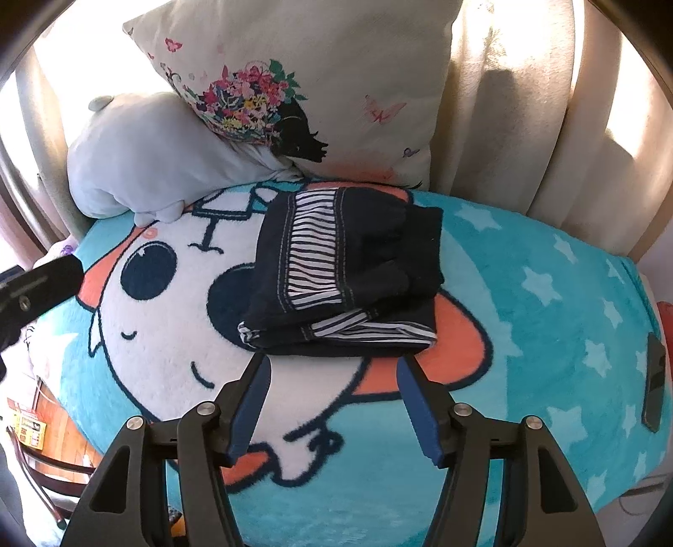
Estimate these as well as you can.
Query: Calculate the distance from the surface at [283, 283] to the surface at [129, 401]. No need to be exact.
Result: 8 in
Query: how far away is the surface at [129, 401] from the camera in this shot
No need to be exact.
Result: 7 in
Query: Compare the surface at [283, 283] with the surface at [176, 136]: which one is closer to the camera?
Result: The surface at [283, 283]
